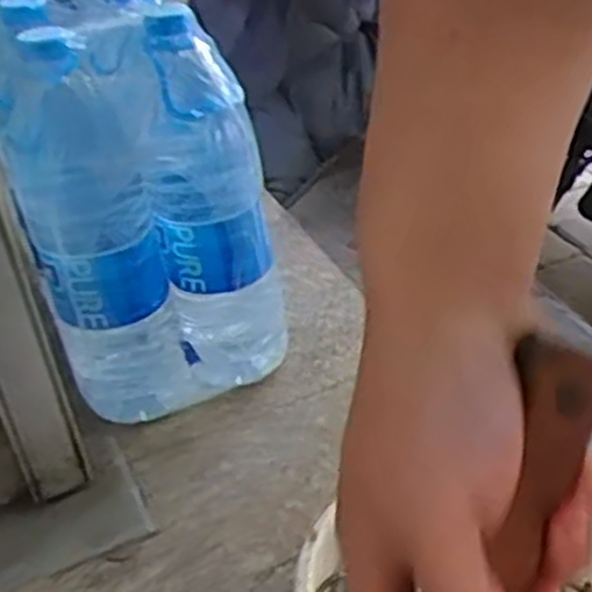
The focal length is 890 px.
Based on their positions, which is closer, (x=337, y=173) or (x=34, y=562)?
(x=34, y=562)

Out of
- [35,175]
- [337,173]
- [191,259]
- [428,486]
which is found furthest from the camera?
[337,173]

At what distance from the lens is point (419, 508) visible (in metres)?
0.235

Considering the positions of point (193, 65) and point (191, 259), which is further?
point (191, 259)

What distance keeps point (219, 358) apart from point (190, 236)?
0.122 meters

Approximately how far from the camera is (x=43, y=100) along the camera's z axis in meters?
0.601

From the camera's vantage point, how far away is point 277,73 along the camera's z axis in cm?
147.6

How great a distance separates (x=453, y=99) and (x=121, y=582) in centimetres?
45.1

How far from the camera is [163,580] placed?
608mm

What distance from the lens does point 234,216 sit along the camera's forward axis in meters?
0.680

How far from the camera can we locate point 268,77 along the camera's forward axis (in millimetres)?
1457

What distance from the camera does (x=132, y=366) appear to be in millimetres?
735

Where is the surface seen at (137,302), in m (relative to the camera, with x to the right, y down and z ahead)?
(-0.118, 0.005, 0.679)

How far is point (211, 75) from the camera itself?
2.082ft

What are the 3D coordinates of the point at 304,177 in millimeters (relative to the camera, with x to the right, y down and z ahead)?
(14, -196, 1484)

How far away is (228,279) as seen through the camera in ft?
2.299

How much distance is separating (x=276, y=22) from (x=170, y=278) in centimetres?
85.6

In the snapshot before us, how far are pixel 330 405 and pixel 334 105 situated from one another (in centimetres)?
90.9

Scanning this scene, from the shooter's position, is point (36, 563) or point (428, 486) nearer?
point (428, 486)

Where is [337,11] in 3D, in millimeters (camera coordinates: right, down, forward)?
(74, -492, 1555)

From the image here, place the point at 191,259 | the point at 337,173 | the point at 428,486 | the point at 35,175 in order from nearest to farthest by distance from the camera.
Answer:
the point at 428,486, the point at 35,175, the point at 191,259, the point at 337,173

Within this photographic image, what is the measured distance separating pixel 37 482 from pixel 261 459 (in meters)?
0.164

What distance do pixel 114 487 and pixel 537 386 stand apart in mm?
495
